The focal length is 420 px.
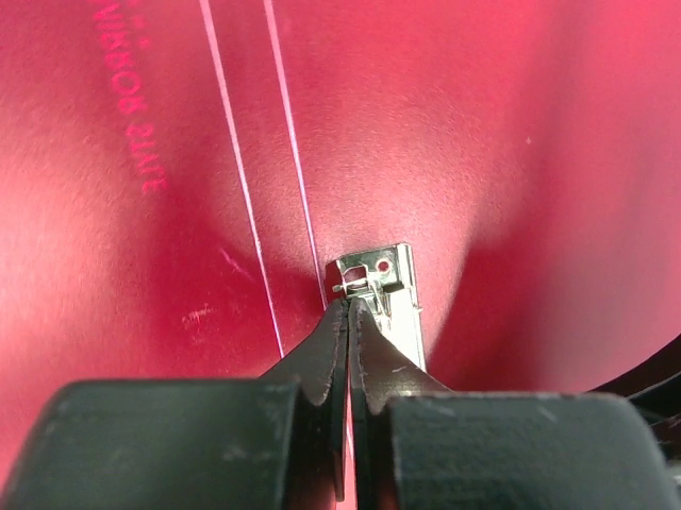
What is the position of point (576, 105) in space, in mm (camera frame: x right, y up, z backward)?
(90, 59, -161)

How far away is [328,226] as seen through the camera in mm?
142

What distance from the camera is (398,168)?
147 millimetres

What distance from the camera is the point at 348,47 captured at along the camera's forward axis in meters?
0.133

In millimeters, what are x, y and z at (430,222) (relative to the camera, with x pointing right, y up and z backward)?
(31, 12, -154)

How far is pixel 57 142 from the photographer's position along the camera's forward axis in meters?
0.117

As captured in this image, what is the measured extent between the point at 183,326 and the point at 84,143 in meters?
0.062

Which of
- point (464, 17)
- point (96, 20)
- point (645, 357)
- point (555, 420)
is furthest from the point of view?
point (645, 357)

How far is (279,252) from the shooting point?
0.140 metres

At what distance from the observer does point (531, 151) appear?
16.0 cm

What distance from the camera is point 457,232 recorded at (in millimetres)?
158

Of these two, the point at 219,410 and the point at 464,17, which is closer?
the point at 219,410

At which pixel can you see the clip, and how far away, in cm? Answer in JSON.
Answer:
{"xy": [388, 278], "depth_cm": 14.6}

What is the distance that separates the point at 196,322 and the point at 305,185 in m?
0.058

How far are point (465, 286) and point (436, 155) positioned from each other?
0.171ft

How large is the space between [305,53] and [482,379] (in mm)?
144

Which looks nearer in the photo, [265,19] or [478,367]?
[265,19]

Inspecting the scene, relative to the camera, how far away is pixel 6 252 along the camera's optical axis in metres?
0.118
